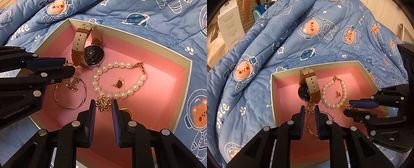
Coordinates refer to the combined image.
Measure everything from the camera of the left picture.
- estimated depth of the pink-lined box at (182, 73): 11.7 cm
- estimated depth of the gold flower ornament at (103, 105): 12.4 cm
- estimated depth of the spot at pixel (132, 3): 16.4 cm
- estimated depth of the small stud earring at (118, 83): 14.6 cm
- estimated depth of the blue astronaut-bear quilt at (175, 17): 14.4 cm
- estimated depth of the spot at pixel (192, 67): 14.0 cm
